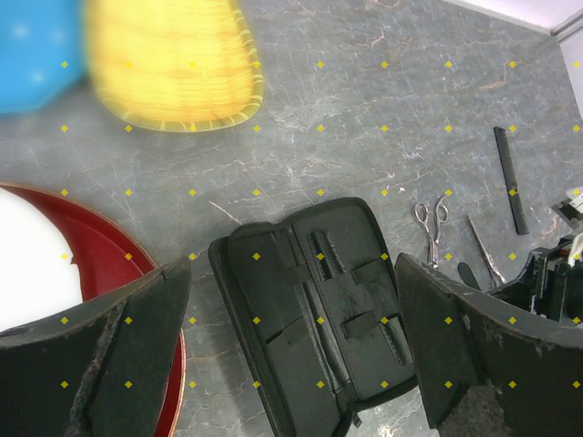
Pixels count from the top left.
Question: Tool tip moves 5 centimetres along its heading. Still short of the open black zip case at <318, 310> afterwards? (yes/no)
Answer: yes

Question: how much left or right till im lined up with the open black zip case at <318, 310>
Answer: right by 2.5 centimetres

